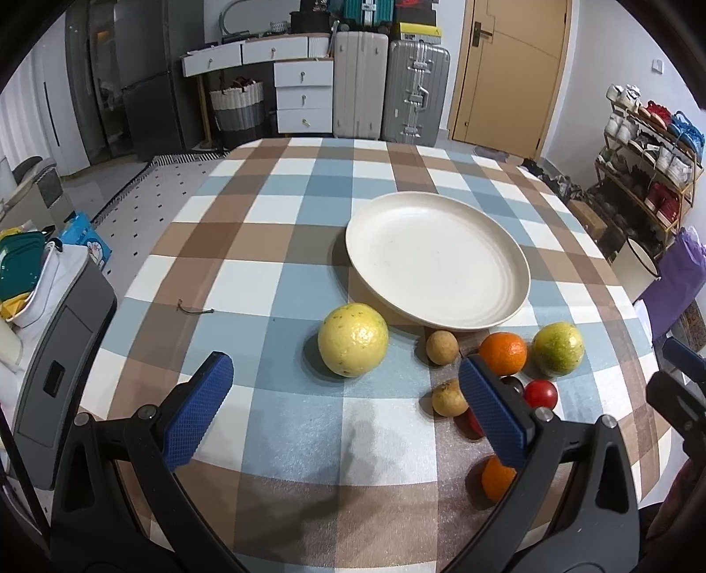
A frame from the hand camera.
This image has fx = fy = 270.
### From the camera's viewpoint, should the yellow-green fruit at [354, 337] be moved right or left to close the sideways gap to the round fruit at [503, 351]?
Right.

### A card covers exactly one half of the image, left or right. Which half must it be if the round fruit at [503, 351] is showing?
Left.

